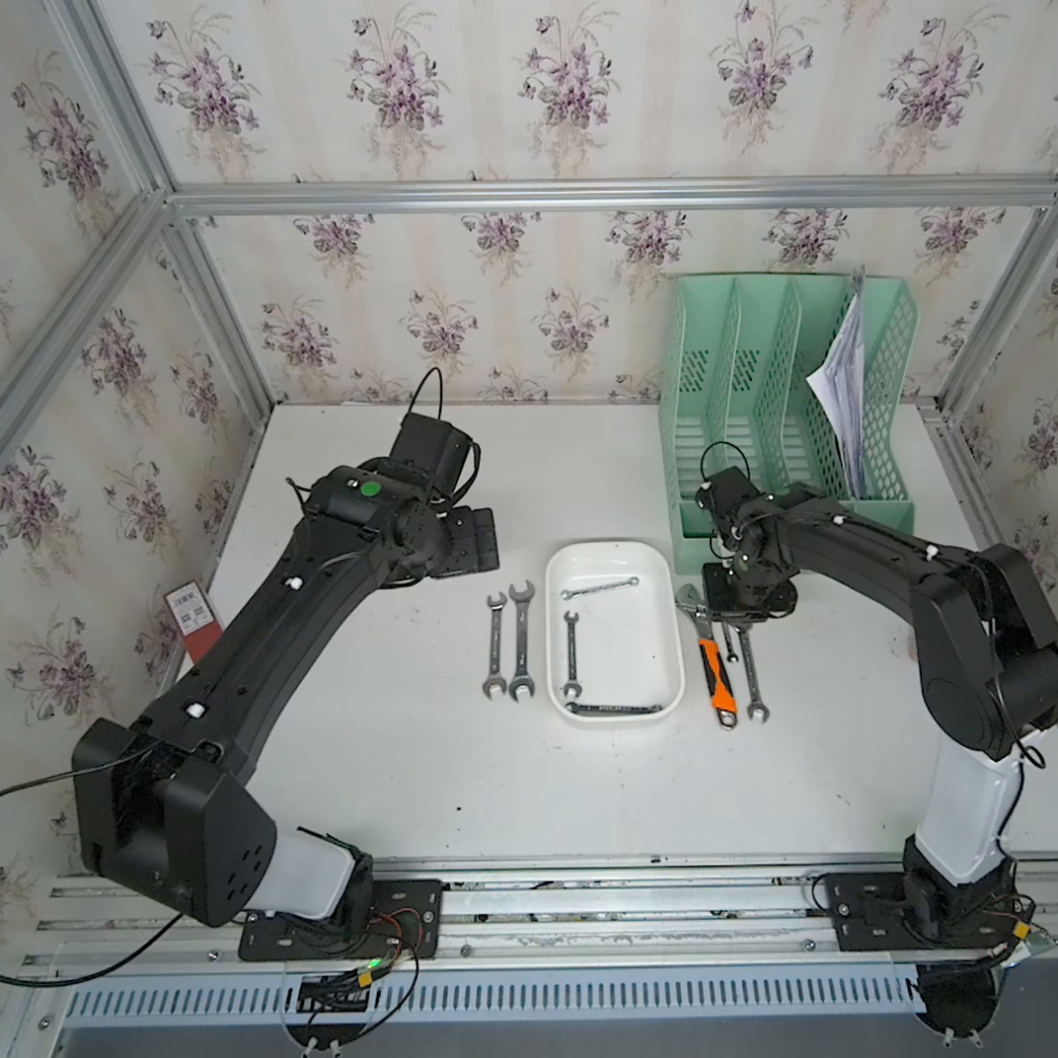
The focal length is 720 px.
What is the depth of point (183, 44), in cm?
83.8
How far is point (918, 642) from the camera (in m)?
0.532
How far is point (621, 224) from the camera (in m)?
1.038
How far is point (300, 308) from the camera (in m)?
1.126
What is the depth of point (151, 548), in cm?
96.7
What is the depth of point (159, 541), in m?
0.980
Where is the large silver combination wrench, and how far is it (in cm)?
(523, 684), 91.0 cm
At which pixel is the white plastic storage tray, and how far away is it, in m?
(613, 648), 0.948 m
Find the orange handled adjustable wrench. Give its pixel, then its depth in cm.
(721, 696), 90.2 cm
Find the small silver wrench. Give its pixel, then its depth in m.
(494, 680), 0.915 m
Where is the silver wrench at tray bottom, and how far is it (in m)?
(580, 709), 0.889 m
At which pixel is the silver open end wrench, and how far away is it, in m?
(757, 707), 0.894 m
